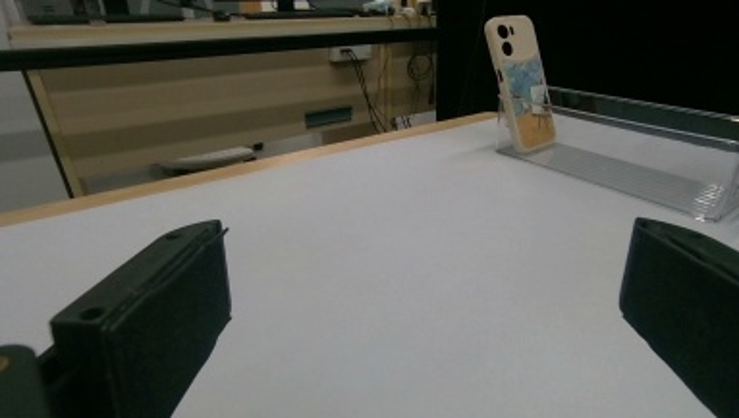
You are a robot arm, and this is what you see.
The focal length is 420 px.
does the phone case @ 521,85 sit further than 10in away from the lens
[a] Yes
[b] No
a
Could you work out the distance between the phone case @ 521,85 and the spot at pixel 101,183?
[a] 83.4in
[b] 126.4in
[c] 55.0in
c
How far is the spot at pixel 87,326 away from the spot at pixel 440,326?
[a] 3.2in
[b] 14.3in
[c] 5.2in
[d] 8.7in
d
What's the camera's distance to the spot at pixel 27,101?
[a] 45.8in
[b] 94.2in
a
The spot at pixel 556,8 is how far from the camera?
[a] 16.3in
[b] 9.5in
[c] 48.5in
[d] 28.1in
c
